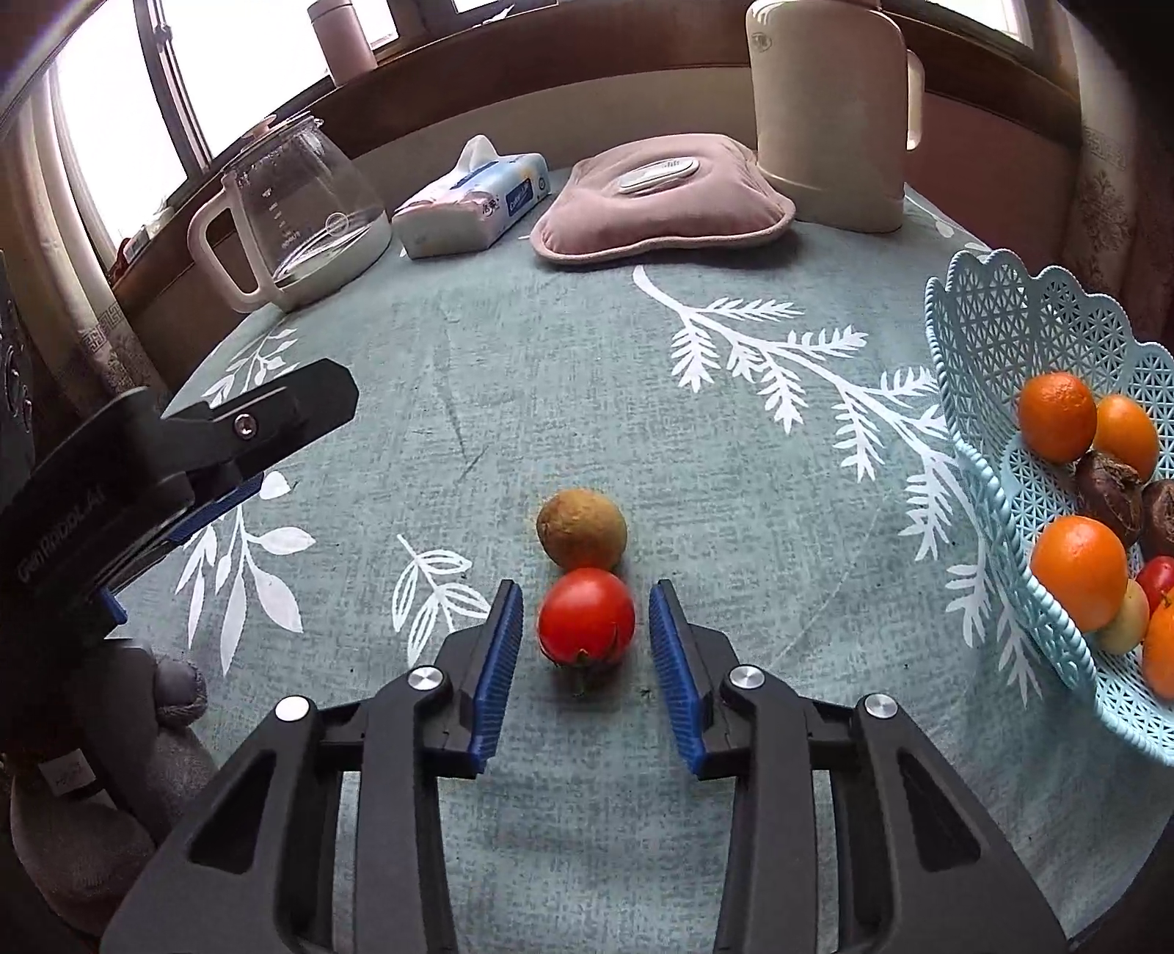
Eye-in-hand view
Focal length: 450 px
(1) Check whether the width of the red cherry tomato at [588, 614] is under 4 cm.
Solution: yes
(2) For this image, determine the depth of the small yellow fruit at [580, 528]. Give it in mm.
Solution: Close to 125 mm.
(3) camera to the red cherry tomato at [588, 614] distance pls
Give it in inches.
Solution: About 4.3 in.
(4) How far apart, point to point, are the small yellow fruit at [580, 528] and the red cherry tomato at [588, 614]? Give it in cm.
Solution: Around 2.6 cm.
